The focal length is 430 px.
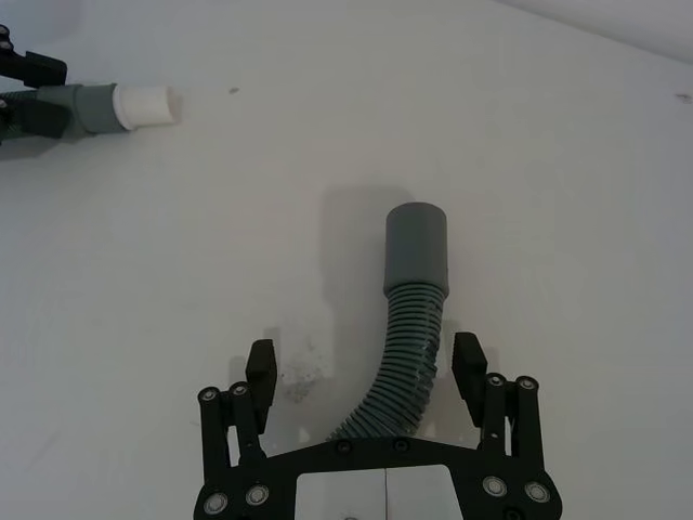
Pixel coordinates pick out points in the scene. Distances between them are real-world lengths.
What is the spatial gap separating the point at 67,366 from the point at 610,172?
27.1cm

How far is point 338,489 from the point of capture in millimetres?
101

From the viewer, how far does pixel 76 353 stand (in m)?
0.176

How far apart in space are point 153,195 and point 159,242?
28mm

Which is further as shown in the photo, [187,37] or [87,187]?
[187,37]

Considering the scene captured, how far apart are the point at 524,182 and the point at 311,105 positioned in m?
0.122

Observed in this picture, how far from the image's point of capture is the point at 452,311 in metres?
0.188

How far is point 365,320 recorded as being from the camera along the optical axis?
182 mm

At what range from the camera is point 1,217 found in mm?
205

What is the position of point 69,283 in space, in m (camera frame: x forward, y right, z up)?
(0.190, -0.125, -0.010)

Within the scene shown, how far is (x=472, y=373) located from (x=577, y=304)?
7.1cm

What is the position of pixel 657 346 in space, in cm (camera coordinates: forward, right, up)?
(18.0, 13.2, -3.7)

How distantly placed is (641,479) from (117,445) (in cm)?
20.0

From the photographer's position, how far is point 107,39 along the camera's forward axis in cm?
26.3

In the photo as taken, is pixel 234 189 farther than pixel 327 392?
Yes

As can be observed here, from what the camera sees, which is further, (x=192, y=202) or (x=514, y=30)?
(x=514, y=30)

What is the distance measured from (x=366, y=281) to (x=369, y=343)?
2.8 cm

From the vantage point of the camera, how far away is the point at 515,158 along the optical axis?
223 mm

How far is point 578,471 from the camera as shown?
16.1 cm

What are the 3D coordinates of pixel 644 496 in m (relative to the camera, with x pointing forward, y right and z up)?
(0.157, 0.110, -0.088)

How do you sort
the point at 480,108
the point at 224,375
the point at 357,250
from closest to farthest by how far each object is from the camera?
1. the point at 224,375
2. the point at 357,250
3. the point at 480,108

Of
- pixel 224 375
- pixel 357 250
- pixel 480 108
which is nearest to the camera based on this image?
pixel 224 375

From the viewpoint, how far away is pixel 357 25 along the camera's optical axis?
267 mm
